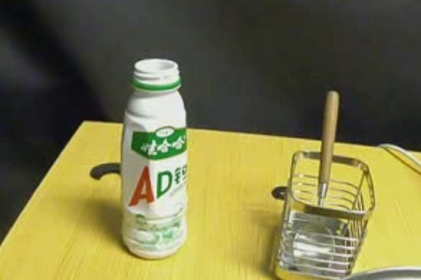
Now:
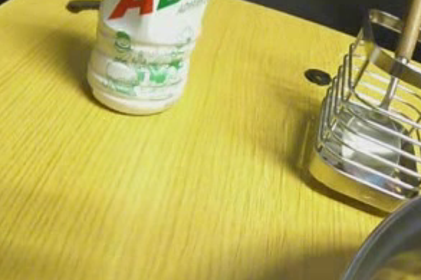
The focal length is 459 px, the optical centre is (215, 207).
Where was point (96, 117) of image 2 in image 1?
[135, 265]
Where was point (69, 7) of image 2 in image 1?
[93, 174]
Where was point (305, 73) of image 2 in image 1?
[271, 192]
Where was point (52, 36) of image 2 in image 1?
[89, 204]
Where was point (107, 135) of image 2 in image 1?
[144, 276]
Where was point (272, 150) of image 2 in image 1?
[251, 262]
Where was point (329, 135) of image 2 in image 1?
[284, 250]
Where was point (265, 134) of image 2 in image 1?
[245, 252]
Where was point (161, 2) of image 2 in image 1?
[158, 193]
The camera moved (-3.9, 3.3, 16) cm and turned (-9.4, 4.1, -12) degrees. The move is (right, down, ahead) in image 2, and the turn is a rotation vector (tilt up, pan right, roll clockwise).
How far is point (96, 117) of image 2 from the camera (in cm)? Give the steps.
Match in image 1: (135, 265)
Lens distortion: too large to triangulate
Depth by eye ≈ 26.7 cm
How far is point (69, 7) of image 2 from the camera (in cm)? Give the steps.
Match in image 1: (93, 174)
Lens distortion: too large to triangulate
Depth by eye ≈ 37.2 cm
